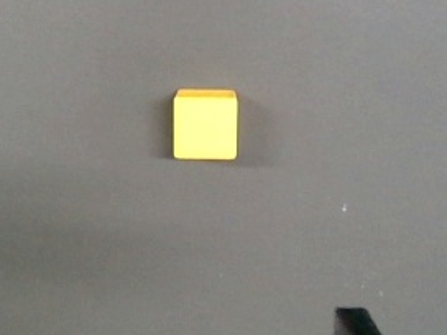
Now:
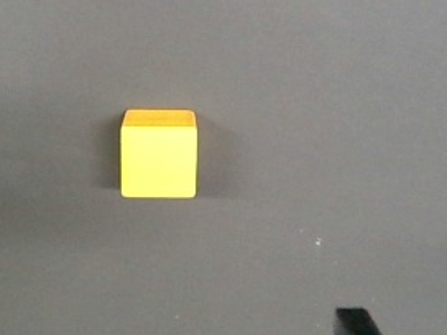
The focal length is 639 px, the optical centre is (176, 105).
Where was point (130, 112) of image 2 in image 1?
[181, 91]
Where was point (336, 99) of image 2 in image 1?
[356, 80]
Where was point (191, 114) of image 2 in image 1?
[233, 92]
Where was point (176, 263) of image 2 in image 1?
[220, 225]
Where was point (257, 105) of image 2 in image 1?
[288, 86]
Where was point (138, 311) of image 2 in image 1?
[187, 268]
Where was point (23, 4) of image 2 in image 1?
[94, 1]
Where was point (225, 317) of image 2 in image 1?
[264, 275]
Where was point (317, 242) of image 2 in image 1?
[344, 207]
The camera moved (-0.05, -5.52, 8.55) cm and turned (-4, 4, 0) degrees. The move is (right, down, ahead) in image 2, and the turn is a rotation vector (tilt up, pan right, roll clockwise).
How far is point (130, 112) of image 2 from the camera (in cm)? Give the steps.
Match in image 1: (181, 91)
Lens distortion: small
Without the rotation = (181, 91) rotated by (4, -4, 0) degrees = (136, 46)
Shift in y = 46 - 112 = -66 px
Pixels from centre = 46 - 105 = -59 px
Depth = (focal length · move down - pixels from centre · move ahead) / shift = (639 · (-5.52) - (-59) · 8.55) / (-66) = (-3527.28 - (-504.45)) / (-66) = -3022.83 / (-66) = 45.8 cm
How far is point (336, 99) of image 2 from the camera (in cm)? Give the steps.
Match in image 1: (356, 80)
Lens distortion: small
Without the rotation = (356, 80) rotated by (4, -4, 0) degrees = (309, 36)
Shift in y = 36 - 99 = -63 px
Pixels from centre = 36 - 105 = -69 px
Depth = (focal length · move down - pixels from centre · move ahead) / shift = (639 · (-5.52) - (-69) · 8.55) / (-63) = (-3527.28 - (-589.95)) / (-63) = -2937.33 / (-63) = 46.6 cm
